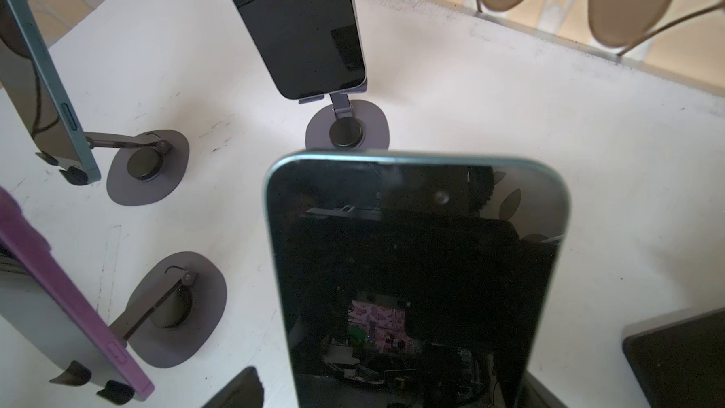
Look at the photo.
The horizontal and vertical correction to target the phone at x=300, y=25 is 53 millimetres left and 117 millimetres up.
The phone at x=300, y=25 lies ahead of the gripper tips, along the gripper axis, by 154 millimetres.
